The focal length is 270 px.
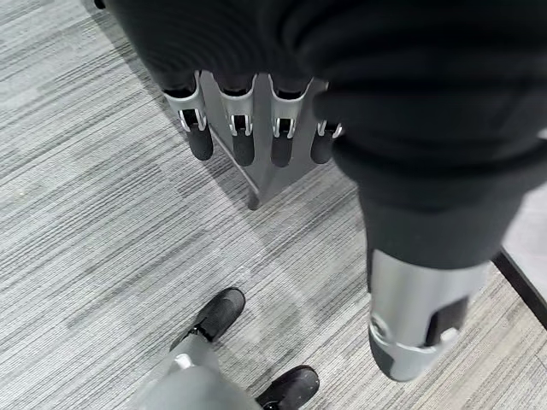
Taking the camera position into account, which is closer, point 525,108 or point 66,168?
point 525,108

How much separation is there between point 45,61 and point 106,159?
28.3cm

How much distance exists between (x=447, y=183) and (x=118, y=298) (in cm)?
63.9

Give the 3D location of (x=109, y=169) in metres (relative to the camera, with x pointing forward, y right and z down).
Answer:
(0.597, -0.375, -0.114)

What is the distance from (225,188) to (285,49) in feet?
1.912

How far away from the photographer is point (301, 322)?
1.982 ft

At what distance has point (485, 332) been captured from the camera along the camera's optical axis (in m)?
0.657

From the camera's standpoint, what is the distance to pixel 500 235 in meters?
0.067

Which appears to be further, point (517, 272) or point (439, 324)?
point (517, 272)

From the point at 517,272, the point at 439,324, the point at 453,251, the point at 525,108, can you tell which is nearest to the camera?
the point at 525,108

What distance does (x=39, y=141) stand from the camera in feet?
1.921

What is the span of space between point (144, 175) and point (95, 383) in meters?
0.430

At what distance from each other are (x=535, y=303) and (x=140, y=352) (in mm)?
926

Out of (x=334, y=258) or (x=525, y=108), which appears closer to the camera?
(x=525, y=108)

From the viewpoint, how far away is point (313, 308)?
2.011ft

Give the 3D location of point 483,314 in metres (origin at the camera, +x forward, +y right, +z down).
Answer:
(0.665, 0.502, 0.232)

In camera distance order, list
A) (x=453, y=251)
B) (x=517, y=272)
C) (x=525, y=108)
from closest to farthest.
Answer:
(x=525, y=108) → (x=453, y=251) → (x=517, y=272)

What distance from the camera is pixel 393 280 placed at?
9.1 cm

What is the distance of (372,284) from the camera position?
0.103 m

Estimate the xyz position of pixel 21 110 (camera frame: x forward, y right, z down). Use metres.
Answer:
(0.591, -0.569, -0.245)

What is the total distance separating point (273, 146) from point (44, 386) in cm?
66.6

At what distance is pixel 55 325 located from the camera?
52.8 centimetres

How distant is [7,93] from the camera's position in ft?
1.940
